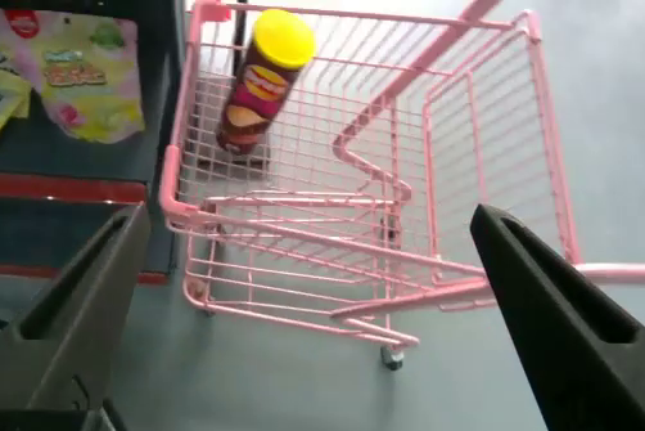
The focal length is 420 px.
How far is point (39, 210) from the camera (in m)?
1.023
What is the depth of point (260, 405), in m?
1.080
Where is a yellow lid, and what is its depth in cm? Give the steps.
Position in the image: (282, 36)
Opposite edges: (254, 24), (312, 52)
Apparent size = √((312 − 254)² + (52 − 24)²) = 64 px
True size ≈ 6.6 cm
Depth = focal length × true size / apparent size = 420 × 6.6 / 64 = 43.3 cm
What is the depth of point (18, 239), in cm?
100.1
